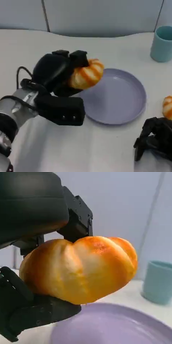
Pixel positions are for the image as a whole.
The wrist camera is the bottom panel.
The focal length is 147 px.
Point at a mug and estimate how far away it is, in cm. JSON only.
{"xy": [162, 281], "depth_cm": 34.7}
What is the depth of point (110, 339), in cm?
23.2
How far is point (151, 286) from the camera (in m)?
0.364
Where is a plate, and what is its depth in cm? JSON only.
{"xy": [117, 332], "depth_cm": 24.8}
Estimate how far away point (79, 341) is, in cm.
21.9
